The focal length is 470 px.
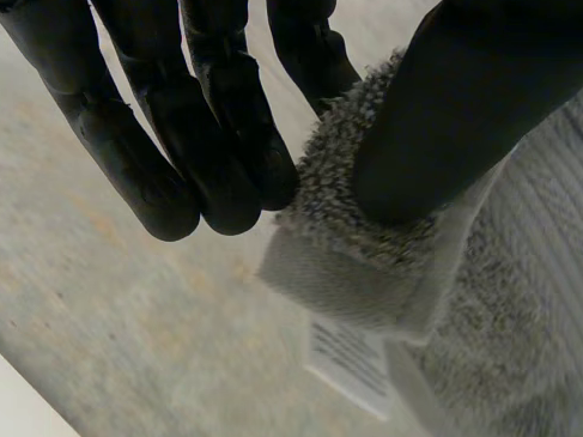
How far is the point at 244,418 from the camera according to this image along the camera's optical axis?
0.653 m

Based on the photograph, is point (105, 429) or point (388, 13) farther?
point (388, 13)

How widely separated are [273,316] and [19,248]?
0.372 metres

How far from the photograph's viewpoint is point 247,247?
0.685 m

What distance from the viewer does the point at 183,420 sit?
25.38 inches

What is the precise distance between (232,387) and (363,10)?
0.606 m

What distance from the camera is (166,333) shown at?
65.8 centimetres

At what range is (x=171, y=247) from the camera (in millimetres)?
673

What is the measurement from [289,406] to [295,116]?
42.8 centimetres

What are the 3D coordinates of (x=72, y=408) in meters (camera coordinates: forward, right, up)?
(0.631, -0.304, -0.265)

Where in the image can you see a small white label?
(351, 362)

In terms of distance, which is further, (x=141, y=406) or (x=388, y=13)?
(x=388, y=13)

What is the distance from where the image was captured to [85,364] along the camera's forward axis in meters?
0.641

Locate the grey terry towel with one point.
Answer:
(545, 344)

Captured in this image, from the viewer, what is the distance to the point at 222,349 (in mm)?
662

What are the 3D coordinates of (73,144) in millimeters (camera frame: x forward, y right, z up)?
(674, -314, 107)

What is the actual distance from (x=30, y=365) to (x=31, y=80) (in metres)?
0.406

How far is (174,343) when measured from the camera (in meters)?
0.657

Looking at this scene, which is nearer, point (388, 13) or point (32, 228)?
point (32, 228)
